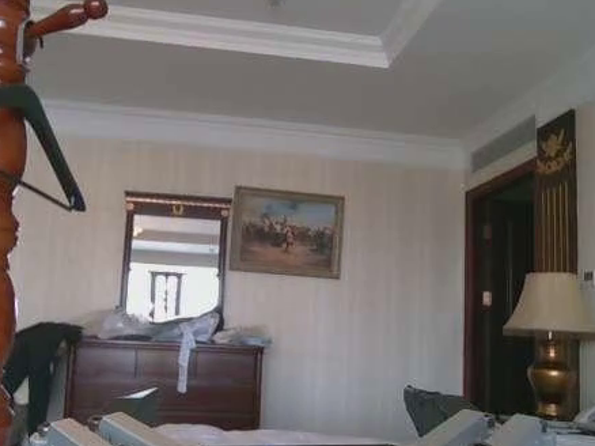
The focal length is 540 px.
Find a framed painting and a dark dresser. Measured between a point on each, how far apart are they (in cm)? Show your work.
Framed painting: pixel (284, 231), depth ≈ 390.6 cm
Dark dresser: pixel (106, 370), depth ≈ 318.4 cm
Difference in the image plane ≈ 140.9 cm
Depth difference = 390.6 − 318.4 = 72.2 cm
Total distance = √(difference in the image plane² + depth difference²) = √(140.9² + 72.2²) = 158.3 cm
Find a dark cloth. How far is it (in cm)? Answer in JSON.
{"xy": [37, 343], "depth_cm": 282.1}
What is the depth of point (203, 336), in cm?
331.5
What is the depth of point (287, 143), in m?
3.991
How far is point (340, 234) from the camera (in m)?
3.965
